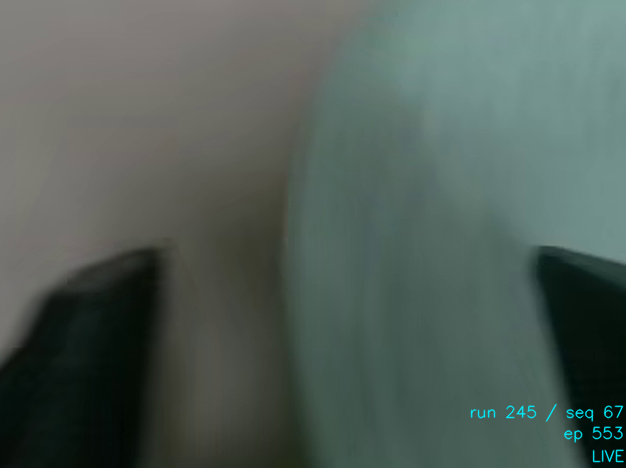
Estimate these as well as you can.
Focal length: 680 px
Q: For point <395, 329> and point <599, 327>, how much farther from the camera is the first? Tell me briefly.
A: Something like 0.9 in.
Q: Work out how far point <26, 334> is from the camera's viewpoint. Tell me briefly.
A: Somewhere near 3.0 in.
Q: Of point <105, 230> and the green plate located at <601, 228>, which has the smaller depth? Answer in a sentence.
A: Point <105, 230> is closest.
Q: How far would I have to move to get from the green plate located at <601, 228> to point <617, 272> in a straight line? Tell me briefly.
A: 1.9 in or so.
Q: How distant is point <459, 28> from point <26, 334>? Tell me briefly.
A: 4.3 in
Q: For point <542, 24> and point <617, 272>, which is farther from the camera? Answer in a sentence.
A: I think point <542, 24>.
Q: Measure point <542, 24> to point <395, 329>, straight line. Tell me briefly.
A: 3.3 in or so.
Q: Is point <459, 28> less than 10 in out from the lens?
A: yes
